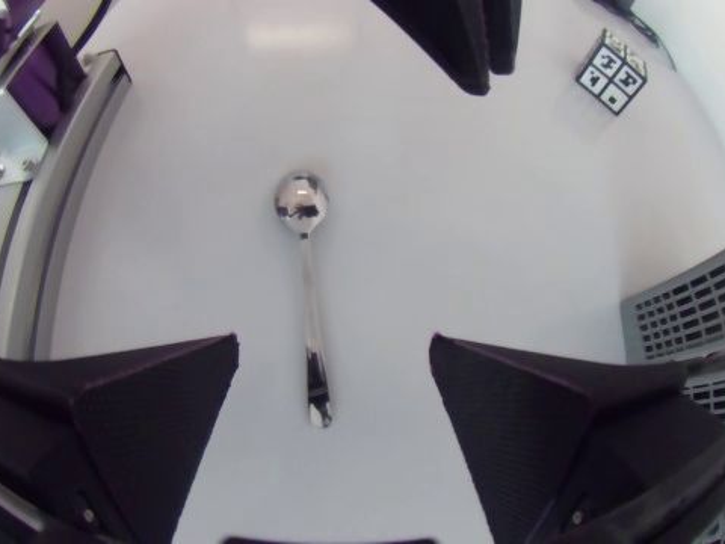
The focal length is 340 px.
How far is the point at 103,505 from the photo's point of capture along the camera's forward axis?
3.5 cm

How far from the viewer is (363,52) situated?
0.23 metres

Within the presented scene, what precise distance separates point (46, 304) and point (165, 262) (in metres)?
0.09

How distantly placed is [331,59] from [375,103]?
0.06 meters

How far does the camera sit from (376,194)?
7.46 inches

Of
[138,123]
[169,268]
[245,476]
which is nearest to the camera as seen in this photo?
[245,476]

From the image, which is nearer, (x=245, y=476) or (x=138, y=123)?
(x=245, y=476)

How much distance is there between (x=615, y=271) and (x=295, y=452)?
0.763ft

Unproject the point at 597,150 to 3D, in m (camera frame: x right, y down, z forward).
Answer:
(0.206, -0.101, 0.233)

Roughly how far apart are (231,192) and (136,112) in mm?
116

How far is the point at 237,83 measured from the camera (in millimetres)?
208

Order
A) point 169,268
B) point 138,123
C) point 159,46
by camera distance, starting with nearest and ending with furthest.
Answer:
point 169,268, point 138,123, point 159,46

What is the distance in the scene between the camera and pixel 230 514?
12.8 cm

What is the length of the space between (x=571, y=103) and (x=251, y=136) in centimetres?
28.2

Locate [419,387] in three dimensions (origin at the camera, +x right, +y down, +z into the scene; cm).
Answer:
(2.8, 5.6, 16.0)

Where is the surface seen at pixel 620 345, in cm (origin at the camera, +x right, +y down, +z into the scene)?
(17.4, 5.1, 18.0)

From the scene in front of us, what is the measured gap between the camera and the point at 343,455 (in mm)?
145

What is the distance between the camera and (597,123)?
24.7 centimetres

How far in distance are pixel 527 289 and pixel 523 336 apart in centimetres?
2.8

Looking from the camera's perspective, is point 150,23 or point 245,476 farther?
point 150,23

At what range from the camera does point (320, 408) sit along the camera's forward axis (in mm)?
149

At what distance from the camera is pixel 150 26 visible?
0.23 metres

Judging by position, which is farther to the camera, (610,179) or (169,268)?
(610,179)
